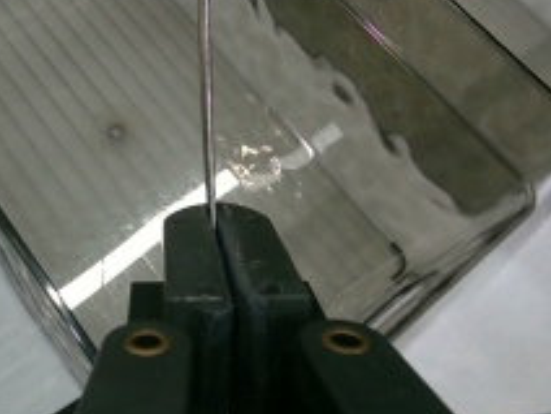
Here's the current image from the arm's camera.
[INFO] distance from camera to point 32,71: 249 mm.
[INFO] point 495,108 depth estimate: 253 mm.
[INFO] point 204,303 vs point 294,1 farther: Point 294,1.
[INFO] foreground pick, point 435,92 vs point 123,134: Point 435,92.
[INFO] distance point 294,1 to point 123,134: 93 mm.
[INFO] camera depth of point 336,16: 227 mm.
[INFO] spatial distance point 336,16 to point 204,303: 177 mm.
